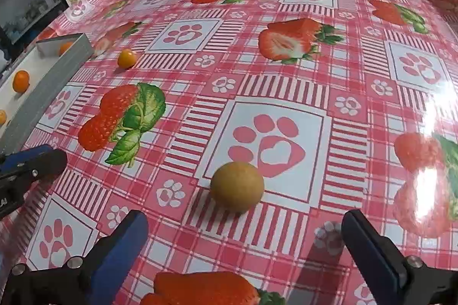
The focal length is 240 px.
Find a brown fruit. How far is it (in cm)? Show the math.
Pixel: (237, 186)
Opposite edges: (213, 174), (261, 198)
Size in the image = sqrt((261 - 213)^2 + (198 - 174)^2) = 54 px
True size ≈ 2.6 cm
Distance from the camera = focal length * true size / size in the image = 240 * 2.6 / 54 = 11.6 cm
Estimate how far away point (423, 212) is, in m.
0.109
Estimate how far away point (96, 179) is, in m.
0.152
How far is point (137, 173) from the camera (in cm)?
15.0
